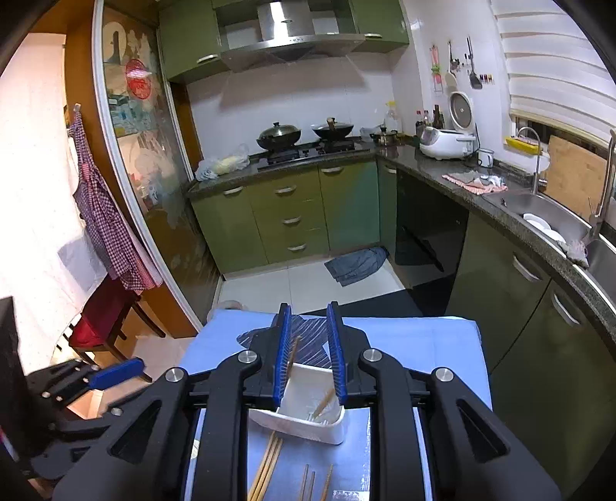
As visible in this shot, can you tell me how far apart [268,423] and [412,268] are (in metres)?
1.27

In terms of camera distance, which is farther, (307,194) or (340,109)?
(340,109)

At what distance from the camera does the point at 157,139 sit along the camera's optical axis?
1092 millimetres

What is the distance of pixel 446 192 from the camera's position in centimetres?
78.5

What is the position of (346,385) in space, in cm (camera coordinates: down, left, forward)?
(4.2, -1.3, 6.7)

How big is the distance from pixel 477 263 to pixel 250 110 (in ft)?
6.08

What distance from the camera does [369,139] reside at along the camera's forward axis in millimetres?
1672

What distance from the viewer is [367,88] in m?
1.61

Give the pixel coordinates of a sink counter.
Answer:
[538,231]

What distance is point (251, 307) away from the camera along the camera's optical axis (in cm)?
159.0

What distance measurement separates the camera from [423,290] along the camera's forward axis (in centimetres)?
121.4

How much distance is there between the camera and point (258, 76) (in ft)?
4.85

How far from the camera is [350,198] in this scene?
1.57m

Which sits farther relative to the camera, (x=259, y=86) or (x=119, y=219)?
(x=259, y=86)

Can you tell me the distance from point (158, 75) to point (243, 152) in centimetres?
91.5

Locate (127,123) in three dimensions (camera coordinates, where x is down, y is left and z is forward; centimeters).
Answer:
(-64.4, 88.4, 78.6)

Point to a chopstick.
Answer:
(294, 349)

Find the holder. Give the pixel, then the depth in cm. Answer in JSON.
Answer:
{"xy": [308, 428], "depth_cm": 19.7}

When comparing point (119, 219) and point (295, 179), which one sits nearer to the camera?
point (119, 219)

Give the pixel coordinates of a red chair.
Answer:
(96, 328)

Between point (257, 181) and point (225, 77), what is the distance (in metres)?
1.02
